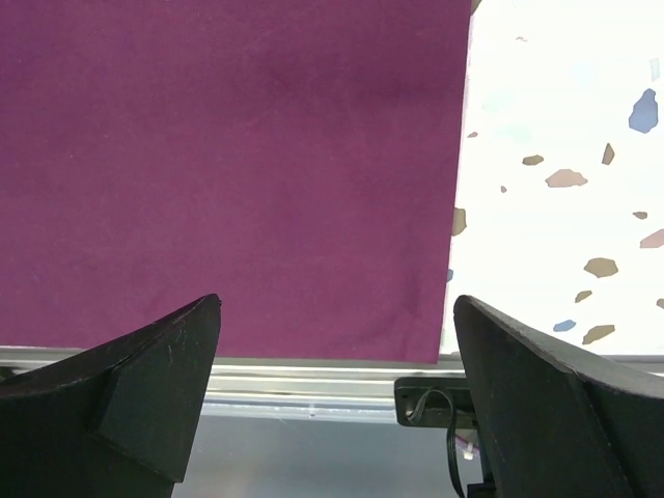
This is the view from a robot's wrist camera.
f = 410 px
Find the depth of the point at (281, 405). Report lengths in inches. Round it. 16 in
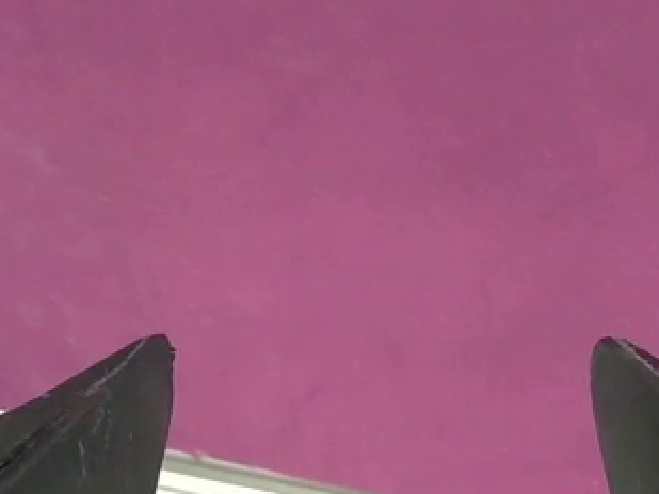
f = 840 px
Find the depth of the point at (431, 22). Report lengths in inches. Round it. 11 in
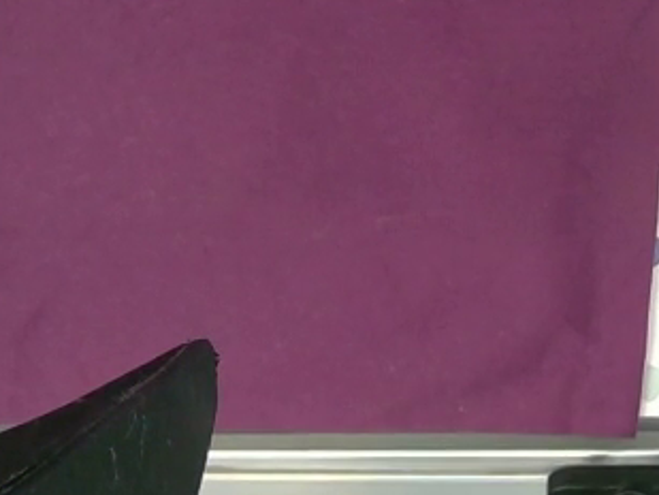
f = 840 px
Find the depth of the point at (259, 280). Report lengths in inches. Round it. 12 in
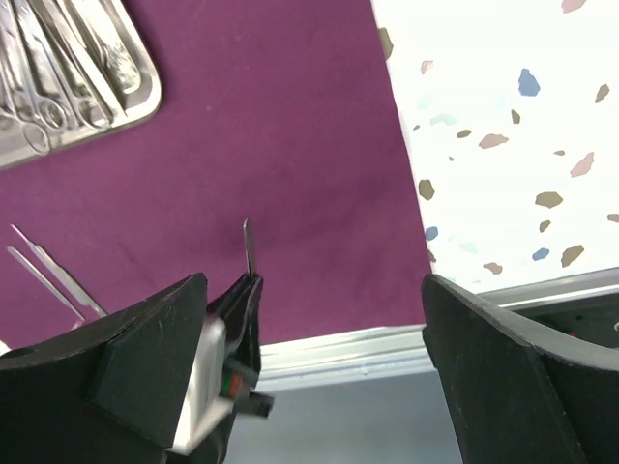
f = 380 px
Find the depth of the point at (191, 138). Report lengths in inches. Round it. 12 in
